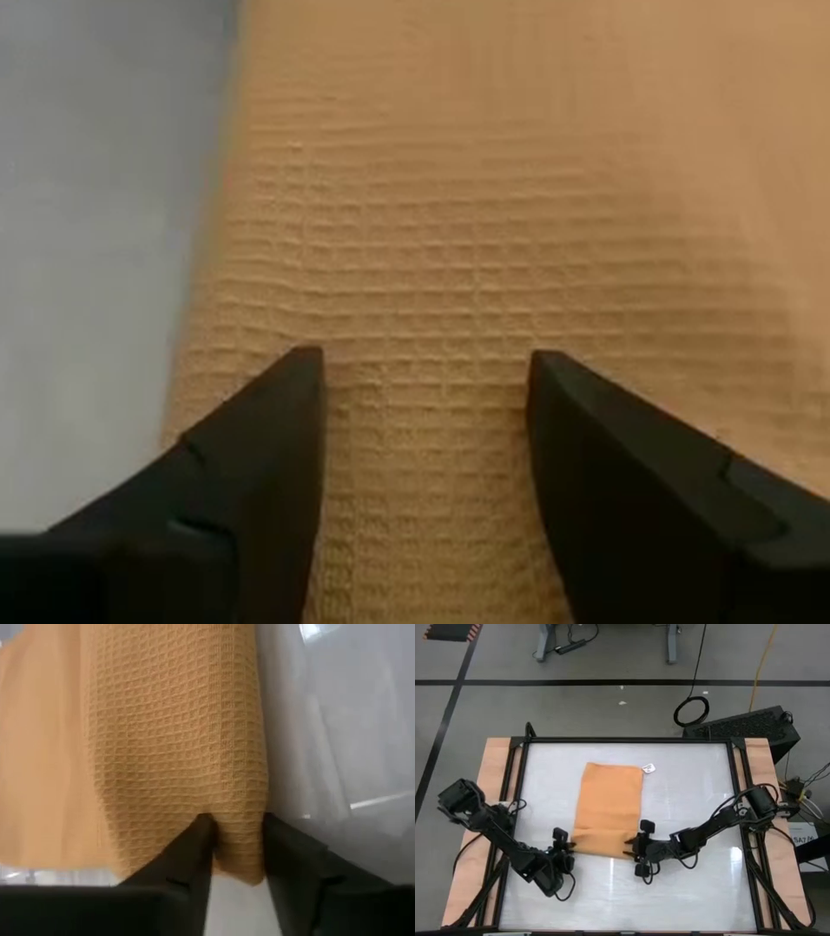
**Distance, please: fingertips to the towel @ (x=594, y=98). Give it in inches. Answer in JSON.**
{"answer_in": 2.8}

